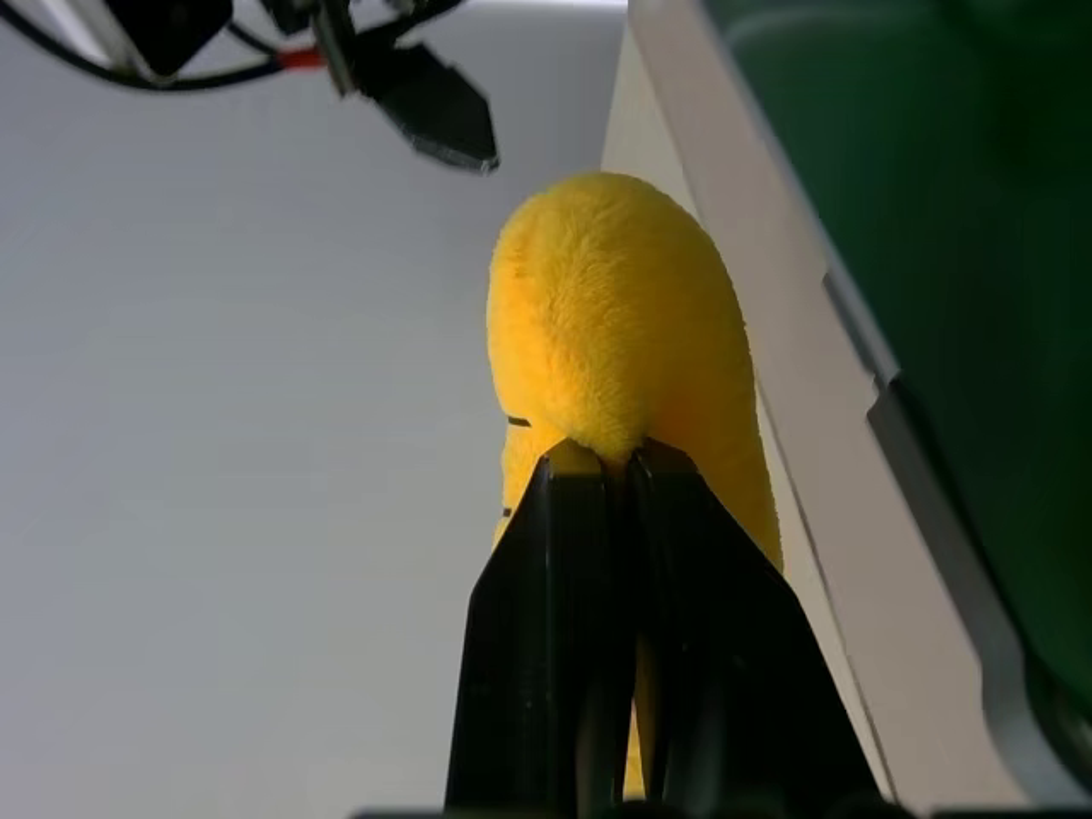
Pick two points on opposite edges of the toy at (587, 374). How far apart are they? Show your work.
True span: about 4.0 cm
Edges: (493, 378), (752, 369)
Span in the image = sqrt((752 - 493)^2 + (378 - 369)^2) = 259 px
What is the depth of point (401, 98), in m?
0.22
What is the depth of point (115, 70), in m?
0.21
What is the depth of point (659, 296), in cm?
9.2
